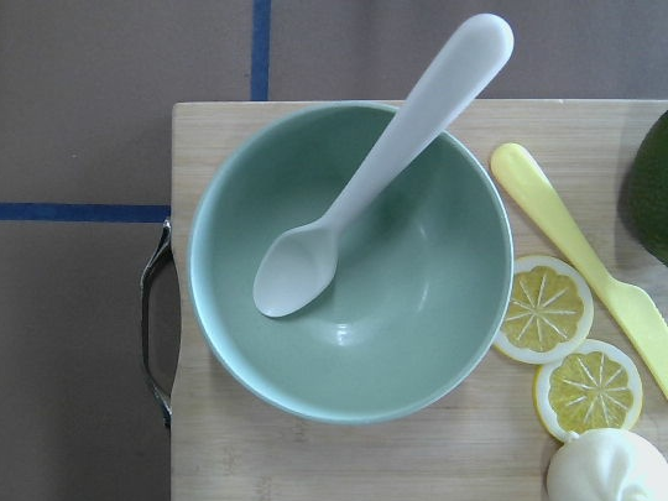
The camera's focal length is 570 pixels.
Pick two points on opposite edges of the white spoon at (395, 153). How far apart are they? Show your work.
True span ≈ 16.0 cm
Opposite edges: (260, 311), (506, 25)
Span in the image = √((506 - 260)² + (311 - 25)²) = 377 px
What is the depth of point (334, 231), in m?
0.260
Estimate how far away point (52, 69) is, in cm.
33.0
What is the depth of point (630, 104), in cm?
31.0
